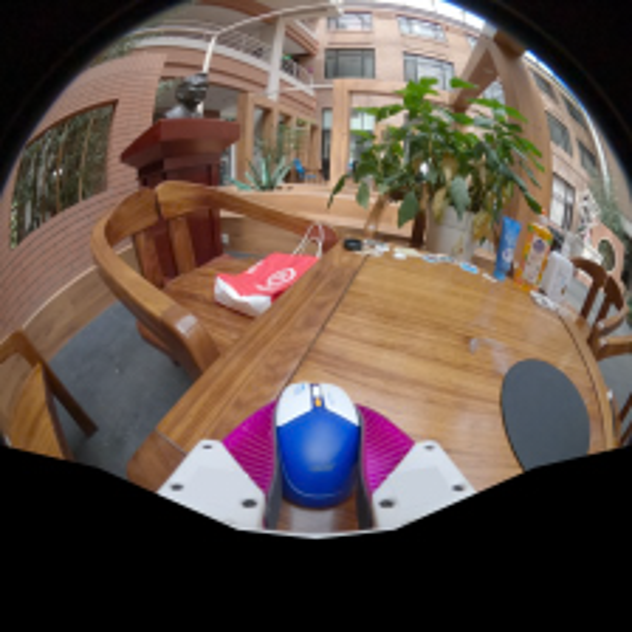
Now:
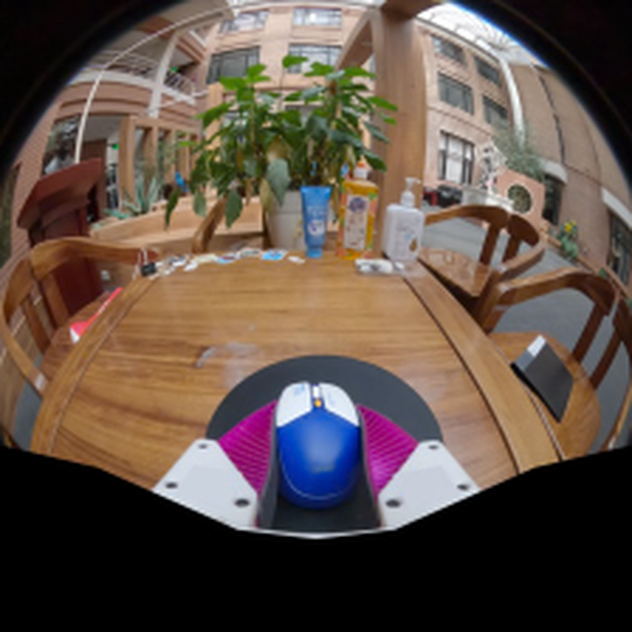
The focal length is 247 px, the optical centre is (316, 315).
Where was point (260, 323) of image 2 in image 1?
[496, 326]
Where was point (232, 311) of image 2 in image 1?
[470, 310]
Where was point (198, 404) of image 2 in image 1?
[485, 384]
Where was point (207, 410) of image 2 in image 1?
[493, 389]
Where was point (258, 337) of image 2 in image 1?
[500, 337]
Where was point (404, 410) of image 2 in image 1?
[578, 404]
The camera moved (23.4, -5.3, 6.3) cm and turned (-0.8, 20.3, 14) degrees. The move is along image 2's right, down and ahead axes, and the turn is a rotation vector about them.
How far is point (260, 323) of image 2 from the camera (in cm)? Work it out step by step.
In image 1: (496, 326)
Lens distortion: too large to triangulate
Estimated depth ≈ 33.5 cm
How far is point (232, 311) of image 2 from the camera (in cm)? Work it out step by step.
In image 1: (470, 310)
Lens distortion: too large to triangulate
Estimated depth ≈ 35.5 cm
